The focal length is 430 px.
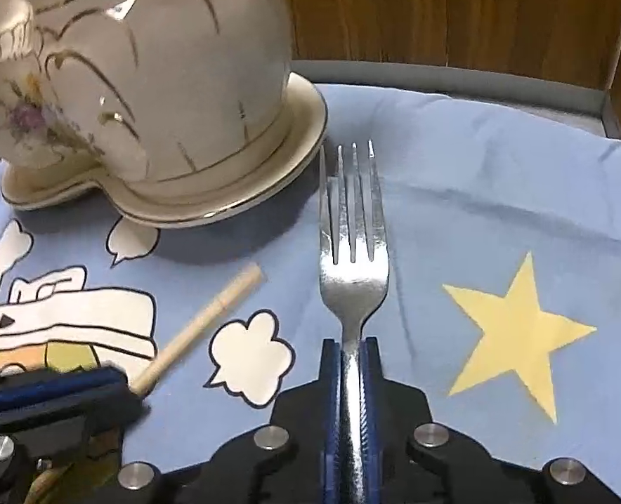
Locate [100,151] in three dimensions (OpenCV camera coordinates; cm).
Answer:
(-7.2, -3.4, 13.3)

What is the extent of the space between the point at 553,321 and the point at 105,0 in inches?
6.43

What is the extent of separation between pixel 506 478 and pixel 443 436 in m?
0.015

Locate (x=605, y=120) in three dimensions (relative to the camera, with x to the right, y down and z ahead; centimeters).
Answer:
(70.9, -32.2, 83.4)

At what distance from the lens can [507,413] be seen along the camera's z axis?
109mm

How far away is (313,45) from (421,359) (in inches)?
41.45

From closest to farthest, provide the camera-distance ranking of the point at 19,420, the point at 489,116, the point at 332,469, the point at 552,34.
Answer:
1. the point at 332,469
2. the point at 19,420
3. the point at 489,116
4. the point at 552,34

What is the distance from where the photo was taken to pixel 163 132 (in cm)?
12.4

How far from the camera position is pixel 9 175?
0.646 ft

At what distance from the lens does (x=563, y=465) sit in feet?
0.204

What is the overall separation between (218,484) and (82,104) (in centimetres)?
11.0

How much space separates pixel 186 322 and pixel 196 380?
0.023 meters

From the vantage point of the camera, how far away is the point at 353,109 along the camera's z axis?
0.197 metres

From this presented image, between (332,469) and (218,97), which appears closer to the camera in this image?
(332,469)

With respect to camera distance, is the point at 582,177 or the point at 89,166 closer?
the point at 582,177

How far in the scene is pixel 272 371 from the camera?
0.133 meters

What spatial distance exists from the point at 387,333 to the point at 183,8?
0.113 meters

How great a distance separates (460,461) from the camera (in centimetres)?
6.9

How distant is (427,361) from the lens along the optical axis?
12.4 cm

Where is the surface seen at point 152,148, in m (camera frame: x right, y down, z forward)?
(-0.050, -0.032, 0.128)

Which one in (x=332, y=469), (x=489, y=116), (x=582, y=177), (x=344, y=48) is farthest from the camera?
(x=344, y=48)

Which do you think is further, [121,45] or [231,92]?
[231,92]

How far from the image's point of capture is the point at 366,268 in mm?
144
